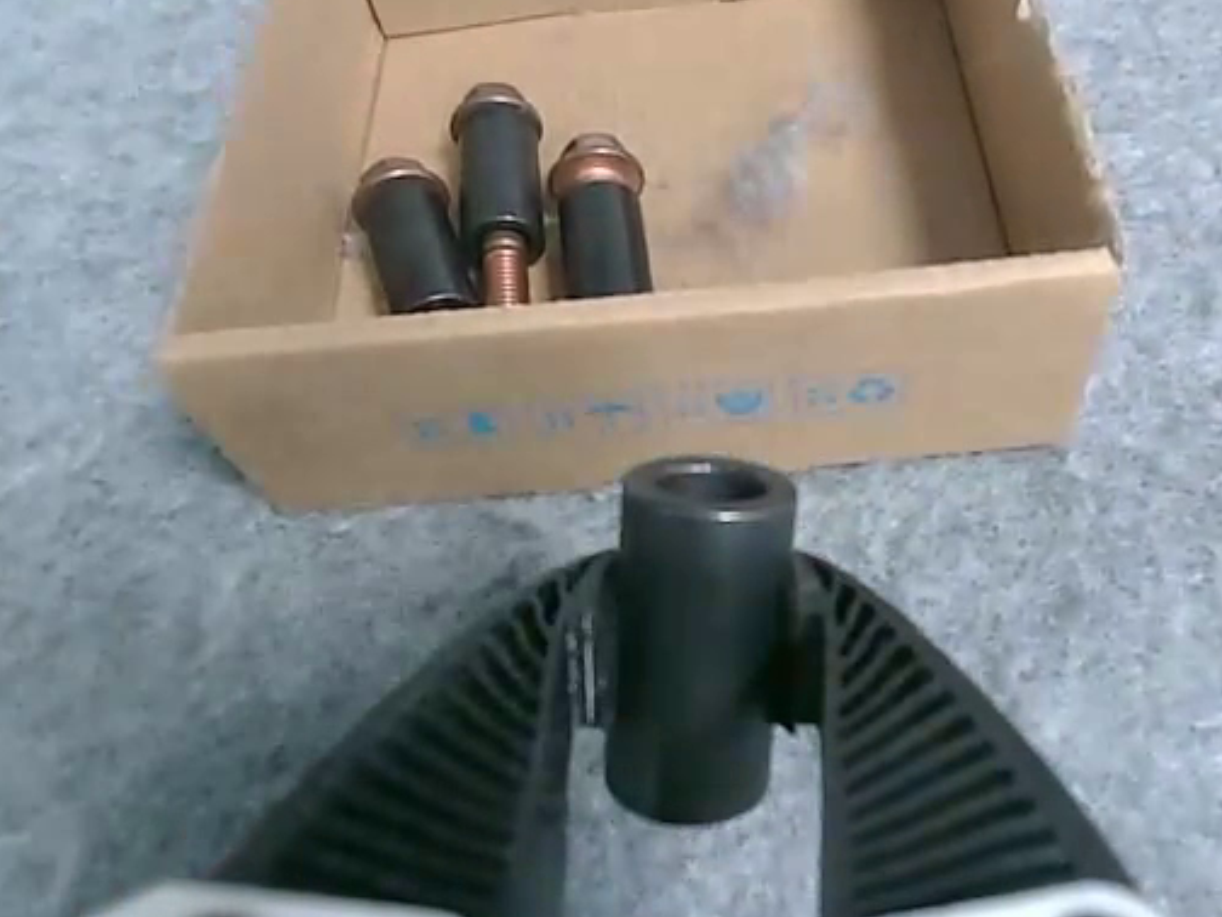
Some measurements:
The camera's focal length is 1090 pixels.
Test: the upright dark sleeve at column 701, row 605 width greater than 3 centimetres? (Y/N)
N.
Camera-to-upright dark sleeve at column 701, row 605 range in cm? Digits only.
11.8
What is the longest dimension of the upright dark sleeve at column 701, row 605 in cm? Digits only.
4.2
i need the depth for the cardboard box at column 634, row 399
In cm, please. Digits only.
18.3
